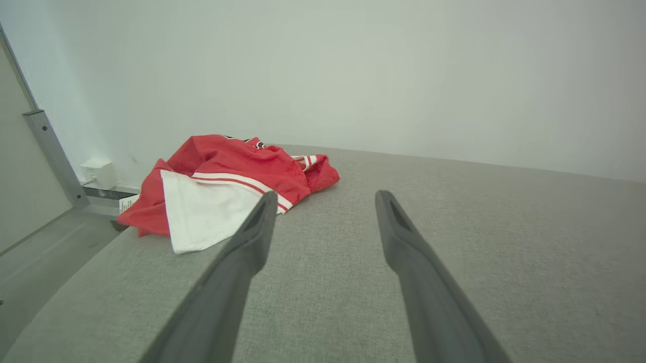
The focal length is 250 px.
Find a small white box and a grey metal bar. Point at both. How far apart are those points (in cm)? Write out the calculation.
Small white box: pixel (99, 170), depth ≈ 79.5 cm
Grey metal bar: pixel (70, 187), depth ≈ 69.8 cm
Gap in the image plane ≈ 5.1 cm
Depth gap = 79.5 - 69.8 = 9.7 cm
Distance = √(gap in the image plane² + depth gap²) = √(5.1² + 9.7²) = 11.0 cm
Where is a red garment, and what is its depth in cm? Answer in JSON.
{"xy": [218, 159], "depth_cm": 32.7}
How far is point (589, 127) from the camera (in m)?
0.553
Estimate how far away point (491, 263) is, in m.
0.238
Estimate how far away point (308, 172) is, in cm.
33.3
